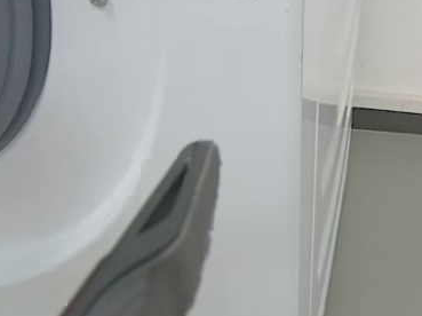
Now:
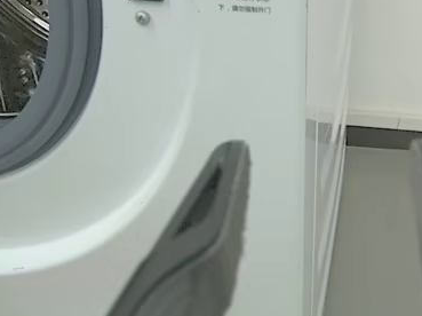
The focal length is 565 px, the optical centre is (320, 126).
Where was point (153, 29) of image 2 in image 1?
[111, 11]
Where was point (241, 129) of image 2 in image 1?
[217, 128]
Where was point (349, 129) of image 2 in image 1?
[354, 114]
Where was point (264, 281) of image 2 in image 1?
[253, 305]
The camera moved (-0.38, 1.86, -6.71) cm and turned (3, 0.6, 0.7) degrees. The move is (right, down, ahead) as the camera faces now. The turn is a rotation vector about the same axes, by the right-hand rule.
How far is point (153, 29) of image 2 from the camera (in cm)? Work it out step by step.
In image 1: (111, 11)
Lens distortion: small
With the camera's turn undone = (111, 11) rotated by (-3, -0.6, -0.7) degrees = (105, 44)
Parallax in x = 105 - 153 = -48 px
Pixels from centre = 105 - 320 = -215 px
Depth = (focal length × move right - pixels from centre × move ahead) / parallax = (565 × (-0.38) - (-215) × (-6.71)) / (-48) = (-214.7 - 1442.65) / (-48) = -1657.35 / (-48) = 34.5 cm
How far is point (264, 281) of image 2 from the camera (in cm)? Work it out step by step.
In image 1: (253, 305)
Lens distortion: small
With the camera's turn undone = (253, 305) rotated by (-3, -0.6, -0.7) degrees = (248, 339)
Parallax in y = 339 - 281 = 58 px
Pixels from centre = 339 - 126 = 213 px
Depth = (focal length × move down - pixels from centre × move ahead) / parallax = (565 × 1.86 - 213 × (-6.71)) / 58 = (1050.9 - (-1429.23)) / 58 = 2480.13 / 58 = 42.8 cm
